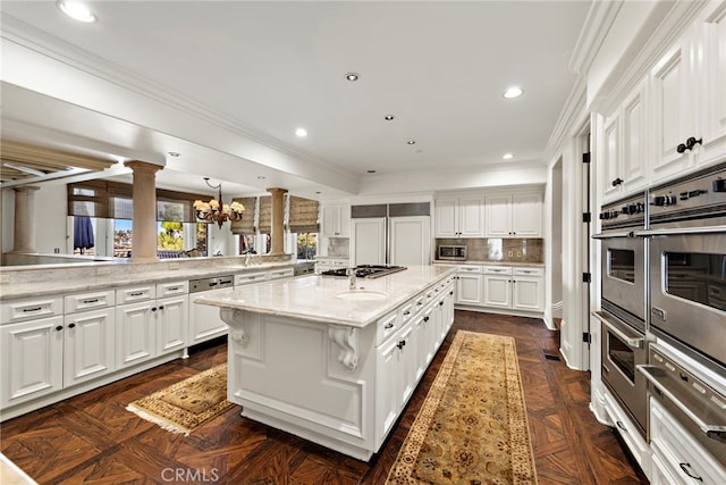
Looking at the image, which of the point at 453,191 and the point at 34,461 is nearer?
the point at 34,461

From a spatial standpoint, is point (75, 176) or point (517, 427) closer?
point (517, 427)

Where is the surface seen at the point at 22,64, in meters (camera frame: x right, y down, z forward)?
(-2.09, -1.09, 1.81)

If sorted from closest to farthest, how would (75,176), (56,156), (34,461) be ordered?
(34,461) < (56,156) < (75,176)

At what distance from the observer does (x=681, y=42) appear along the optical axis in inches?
48.5

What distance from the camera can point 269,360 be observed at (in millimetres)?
1981

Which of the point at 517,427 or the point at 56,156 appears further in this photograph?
the point at 56,156

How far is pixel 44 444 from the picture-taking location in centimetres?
186

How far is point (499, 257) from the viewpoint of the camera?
569 centimetres

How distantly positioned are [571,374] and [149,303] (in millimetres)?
4177

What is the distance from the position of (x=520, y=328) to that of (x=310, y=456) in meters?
3.71

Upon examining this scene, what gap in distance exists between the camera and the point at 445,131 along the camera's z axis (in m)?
3.52

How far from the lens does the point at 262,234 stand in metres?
7.85

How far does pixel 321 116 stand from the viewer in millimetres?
3104

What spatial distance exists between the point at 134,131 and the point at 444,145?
11.4ft

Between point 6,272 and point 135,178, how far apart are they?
1405 mm

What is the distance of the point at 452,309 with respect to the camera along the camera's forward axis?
413cm

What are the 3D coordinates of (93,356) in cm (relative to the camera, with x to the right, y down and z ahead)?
(-228, 96, 250)

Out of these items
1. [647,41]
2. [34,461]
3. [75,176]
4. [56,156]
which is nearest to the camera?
[647,41]

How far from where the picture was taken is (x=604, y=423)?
2068 mm

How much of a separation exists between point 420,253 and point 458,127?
110 inches

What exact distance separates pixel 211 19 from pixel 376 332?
80.9 inches

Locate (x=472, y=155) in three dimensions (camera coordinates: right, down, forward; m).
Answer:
(1.66, -1.33, 4.49)
